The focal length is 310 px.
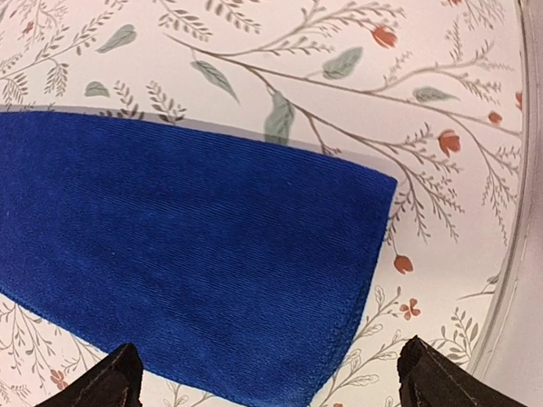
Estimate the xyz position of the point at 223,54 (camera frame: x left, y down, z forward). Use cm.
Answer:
(2.8, -8.8, 16.7)

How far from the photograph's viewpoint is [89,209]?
0.536ft

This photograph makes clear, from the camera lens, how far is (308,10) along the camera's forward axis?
0.165 meters

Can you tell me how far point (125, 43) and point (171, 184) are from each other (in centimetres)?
10.8

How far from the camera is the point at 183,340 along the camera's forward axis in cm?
15.6

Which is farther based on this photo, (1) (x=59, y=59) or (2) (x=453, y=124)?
(1) (x=59, y=59)

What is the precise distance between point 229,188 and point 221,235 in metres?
0.025

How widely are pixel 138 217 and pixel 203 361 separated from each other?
8.8cm

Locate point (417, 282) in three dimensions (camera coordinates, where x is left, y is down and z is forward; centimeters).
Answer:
(-8.0, 4.3, 15.3)

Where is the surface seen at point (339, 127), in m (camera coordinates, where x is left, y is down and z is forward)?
(-0.036, -0.041, 0.160)

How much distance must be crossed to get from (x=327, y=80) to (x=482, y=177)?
107 millimetres

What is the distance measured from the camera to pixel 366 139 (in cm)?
15.9

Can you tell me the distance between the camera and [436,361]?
7.2cm

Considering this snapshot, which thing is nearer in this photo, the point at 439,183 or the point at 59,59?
the point at 439,183

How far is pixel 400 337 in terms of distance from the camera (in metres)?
0.152

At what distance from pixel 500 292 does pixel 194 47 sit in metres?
0.239

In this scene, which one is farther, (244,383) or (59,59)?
(59,59)

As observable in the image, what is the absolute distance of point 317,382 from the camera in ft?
0.477

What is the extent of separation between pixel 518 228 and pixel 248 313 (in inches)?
6.68

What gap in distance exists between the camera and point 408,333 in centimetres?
15.1

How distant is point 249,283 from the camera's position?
155 mm
